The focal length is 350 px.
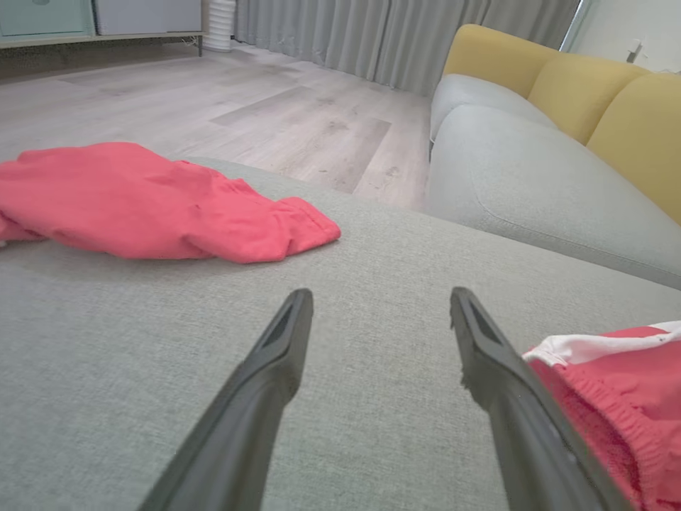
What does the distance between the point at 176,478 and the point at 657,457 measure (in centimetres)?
20.3

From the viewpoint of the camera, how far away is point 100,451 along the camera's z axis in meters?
0.166

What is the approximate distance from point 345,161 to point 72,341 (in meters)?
1.458

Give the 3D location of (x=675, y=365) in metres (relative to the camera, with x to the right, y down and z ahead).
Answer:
(0.252, 0.083, 0.223)

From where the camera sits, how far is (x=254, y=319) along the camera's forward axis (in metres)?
0.236

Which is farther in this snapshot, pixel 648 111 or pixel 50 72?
pixel 50 72

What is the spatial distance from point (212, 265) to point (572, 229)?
0.586 meters

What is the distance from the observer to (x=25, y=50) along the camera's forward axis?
1.903m

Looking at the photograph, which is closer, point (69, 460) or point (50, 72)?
point (69, 460)

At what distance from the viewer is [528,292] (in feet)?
1.011

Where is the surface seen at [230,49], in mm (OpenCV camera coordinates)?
(-924, -1743, 3074)

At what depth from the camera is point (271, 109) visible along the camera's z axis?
77.66 inches

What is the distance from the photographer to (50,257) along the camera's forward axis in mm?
264

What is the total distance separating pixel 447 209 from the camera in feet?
2.368

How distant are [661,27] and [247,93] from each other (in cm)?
224.7

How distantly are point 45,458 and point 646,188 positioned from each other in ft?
4.388

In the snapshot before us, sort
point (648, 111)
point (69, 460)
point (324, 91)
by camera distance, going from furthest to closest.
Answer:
1. point (324, 91)
2. point (648, 111)
3. point (69, 460)

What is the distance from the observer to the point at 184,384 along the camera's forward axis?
0.640ft

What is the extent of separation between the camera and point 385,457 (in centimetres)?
17.6

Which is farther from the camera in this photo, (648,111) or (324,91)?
(324,91)

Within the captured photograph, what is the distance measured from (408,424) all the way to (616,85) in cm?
176.6

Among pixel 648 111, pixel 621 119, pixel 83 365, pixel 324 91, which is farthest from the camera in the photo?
pixel 324 91

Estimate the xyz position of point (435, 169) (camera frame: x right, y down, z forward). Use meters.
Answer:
(0.317, -0.286, 1.130)
